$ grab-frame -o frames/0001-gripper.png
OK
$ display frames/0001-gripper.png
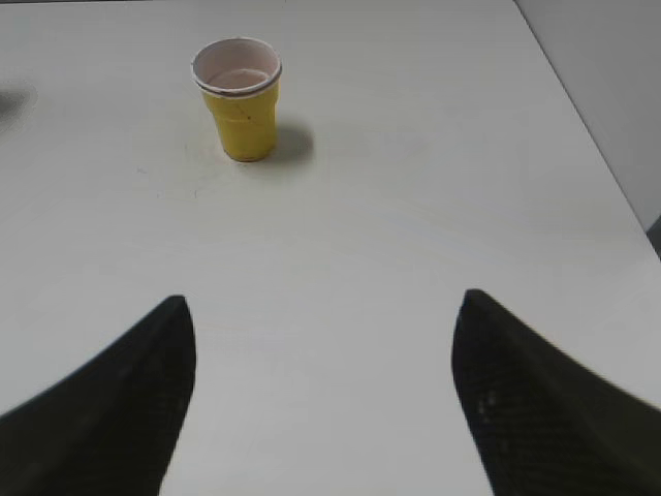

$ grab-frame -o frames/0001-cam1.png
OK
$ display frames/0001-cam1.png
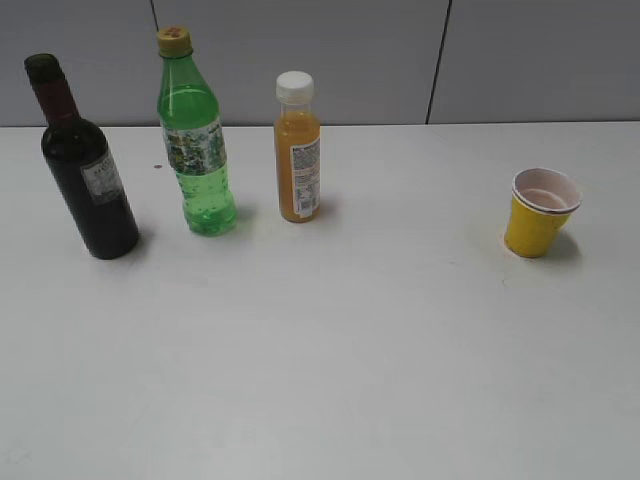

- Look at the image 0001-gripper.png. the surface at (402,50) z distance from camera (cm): 55.3
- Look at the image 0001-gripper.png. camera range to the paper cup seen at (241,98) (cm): 38.1
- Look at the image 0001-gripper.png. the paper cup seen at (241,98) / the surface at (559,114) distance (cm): 31.0
